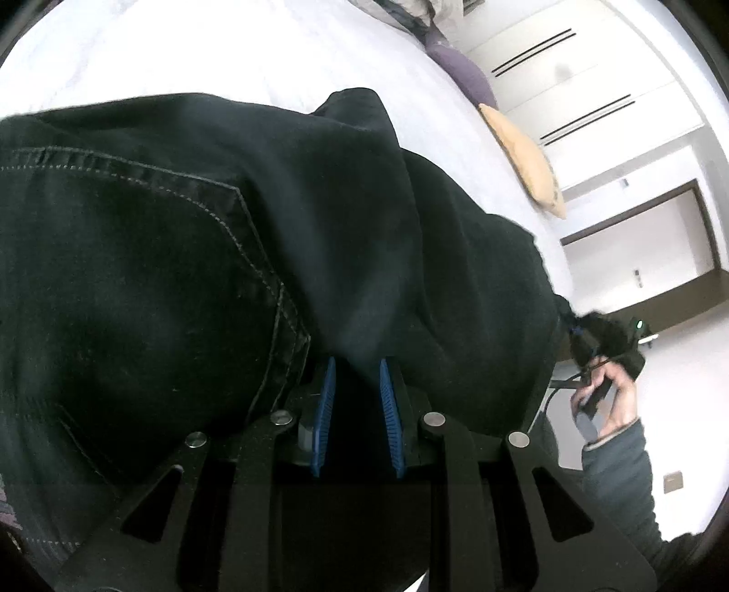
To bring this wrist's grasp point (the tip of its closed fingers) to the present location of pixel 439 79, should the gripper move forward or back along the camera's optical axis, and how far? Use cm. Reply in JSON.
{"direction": "forward", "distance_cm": 50.2}

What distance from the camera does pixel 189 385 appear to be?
9.0cm

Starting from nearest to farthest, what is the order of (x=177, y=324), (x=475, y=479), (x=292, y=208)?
1. (x=475, y=479)
2. (x=177, y=324)
3. (x=292, y=208)

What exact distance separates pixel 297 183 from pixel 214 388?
9.9cm

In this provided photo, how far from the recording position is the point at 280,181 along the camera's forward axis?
4.79 inches

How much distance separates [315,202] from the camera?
129 millimetres

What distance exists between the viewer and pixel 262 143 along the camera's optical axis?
0.392ft

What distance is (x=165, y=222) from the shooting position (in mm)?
90

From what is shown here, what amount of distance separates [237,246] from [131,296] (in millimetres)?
50

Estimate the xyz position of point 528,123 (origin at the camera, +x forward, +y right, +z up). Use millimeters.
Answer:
(2205, 1806, 1898)

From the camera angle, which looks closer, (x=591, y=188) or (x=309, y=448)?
(x=309, y=448)

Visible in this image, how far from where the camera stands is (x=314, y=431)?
0.243 ft

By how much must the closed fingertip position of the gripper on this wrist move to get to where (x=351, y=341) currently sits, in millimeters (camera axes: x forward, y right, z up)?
(2, -5, 14)

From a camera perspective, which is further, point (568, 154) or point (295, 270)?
point (568, 154)

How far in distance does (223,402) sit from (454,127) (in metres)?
0.65

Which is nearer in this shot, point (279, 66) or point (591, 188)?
point (279, 66)

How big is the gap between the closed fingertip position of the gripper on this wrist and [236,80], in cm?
24.5

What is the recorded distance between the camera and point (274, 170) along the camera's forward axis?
12.1 cm

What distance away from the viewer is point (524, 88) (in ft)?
6.60

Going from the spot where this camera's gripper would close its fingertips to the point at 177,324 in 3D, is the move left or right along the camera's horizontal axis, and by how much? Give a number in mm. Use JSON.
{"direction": "left", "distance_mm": 70}

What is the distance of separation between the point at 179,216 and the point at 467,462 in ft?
0.43

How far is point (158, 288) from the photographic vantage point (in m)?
0.09

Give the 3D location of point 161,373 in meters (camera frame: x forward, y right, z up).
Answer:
(0.083, -0.076, -0.028)

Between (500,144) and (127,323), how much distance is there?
1075mm

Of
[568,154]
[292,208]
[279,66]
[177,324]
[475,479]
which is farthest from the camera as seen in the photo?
[568,154]

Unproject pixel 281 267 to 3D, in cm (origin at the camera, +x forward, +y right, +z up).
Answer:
(12.3, -3.6, 1.4)

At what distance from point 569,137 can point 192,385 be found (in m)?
3.38
